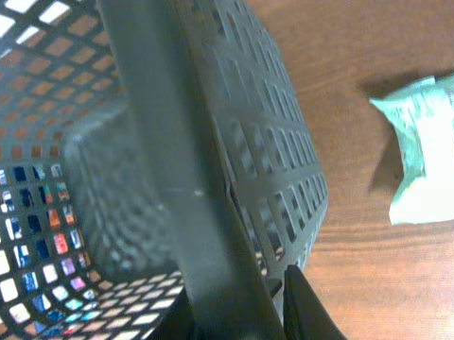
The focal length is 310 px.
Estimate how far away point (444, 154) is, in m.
0.237
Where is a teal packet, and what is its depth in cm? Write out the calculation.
Pixel: (440, 195)
Edges: (423, 79), (444, 220)
Size in pixels = √((444 − 423)² + (220 − 79)²) = 143 px
Real size ≈ 12.2 cm
Distance = focal length × real size / size in pixels = 310 × 12.2 / 143 = 26.4 cm
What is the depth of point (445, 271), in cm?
28.5
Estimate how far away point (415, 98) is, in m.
0.249
